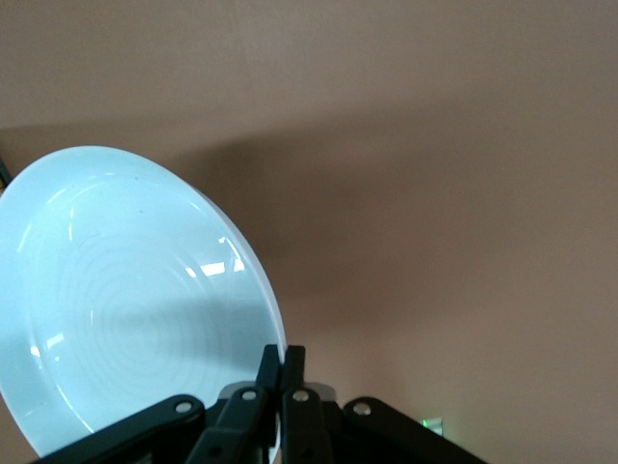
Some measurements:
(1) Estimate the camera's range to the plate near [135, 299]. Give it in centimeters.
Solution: about 19.1 cm
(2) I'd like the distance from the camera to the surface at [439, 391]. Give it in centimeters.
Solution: about 57.3 cm
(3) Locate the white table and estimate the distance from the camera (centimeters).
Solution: can't see any white table
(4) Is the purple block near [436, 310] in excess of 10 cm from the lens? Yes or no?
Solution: not in the image
